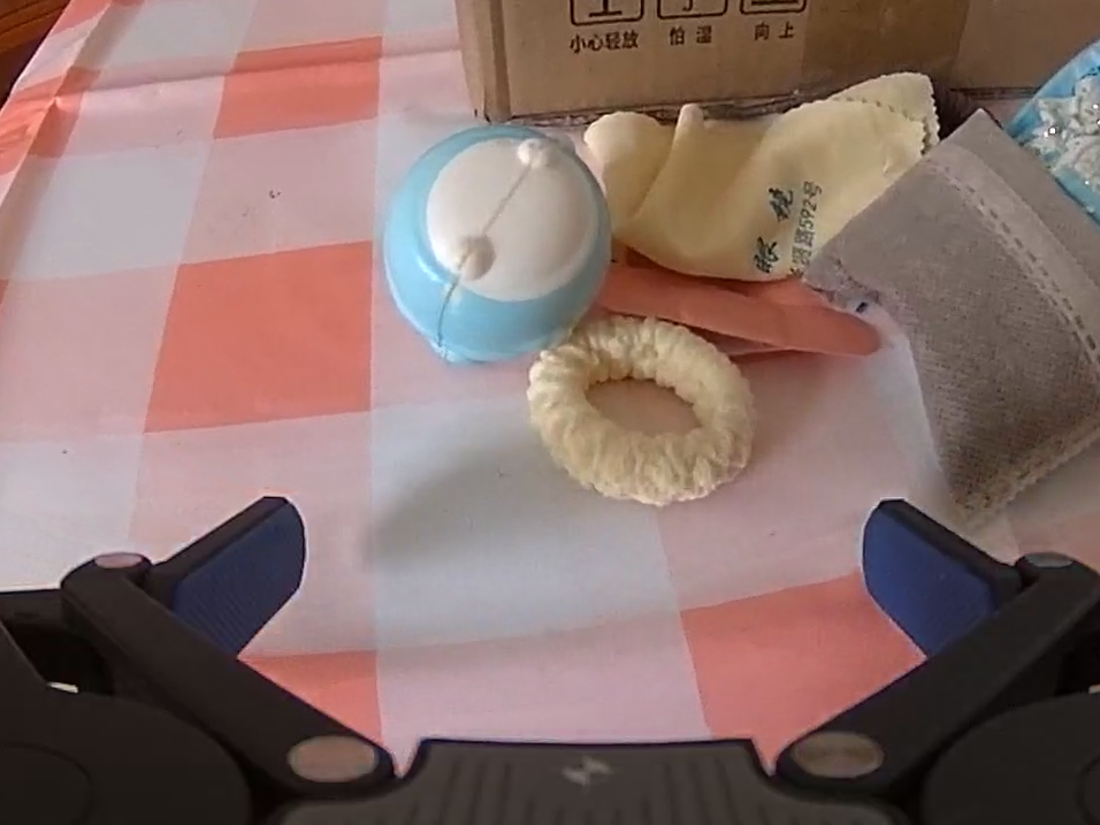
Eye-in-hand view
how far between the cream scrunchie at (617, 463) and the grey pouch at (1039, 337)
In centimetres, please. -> Looks like 9.2 centimetres.
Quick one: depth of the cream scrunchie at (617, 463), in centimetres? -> It's about 16.4 centimetres away.
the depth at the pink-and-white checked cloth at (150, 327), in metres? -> Roughly 0.201 metres.
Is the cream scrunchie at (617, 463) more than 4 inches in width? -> No.
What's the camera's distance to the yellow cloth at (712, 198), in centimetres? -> Approximately 20.9 centimetres.
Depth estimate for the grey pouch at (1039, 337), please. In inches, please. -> That's 6.4 inches.
